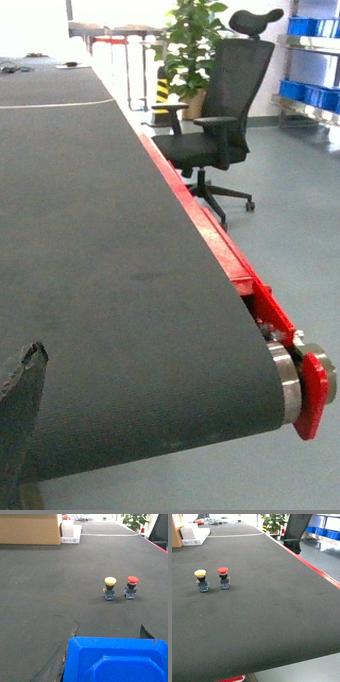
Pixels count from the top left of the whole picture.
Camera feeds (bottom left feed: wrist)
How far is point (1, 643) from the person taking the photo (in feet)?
1.241

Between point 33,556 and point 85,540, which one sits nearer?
point 33,556

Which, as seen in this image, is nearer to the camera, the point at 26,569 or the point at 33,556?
the point at 26,569

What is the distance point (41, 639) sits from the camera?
0.384 m

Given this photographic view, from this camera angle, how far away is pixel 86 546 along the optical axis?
3.464 ft

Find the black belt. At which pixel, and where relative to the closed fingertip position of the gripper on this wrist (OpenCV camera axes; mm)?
(33, 601), offset (-195, -12, 420)

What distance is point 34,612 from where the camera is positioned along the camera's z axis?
47.2 centimetres

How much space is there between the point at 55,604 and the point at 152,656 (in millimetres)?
455

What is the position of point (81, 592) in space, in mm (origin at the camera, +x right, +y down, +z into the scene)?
(-8, -20, 557)

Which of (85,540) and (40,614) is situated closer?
(40,614)

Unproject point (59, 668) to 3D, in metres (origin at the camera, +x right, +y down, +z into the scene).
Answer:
(-0.011, 0.031, 0.063)

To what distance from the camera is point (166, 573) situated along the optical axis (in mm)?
706

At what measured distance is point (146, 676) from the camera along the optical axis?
0.200ft

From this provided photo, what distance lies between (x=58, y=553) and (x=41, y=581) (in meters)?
0.367

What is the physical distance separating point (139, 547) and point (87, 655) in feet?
3.837

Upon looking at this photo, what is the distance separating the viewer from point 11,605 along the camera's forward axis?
506 millimetres

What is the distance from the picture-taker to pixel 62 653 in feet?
0.230

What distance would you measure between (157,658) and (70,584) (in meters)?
0.567
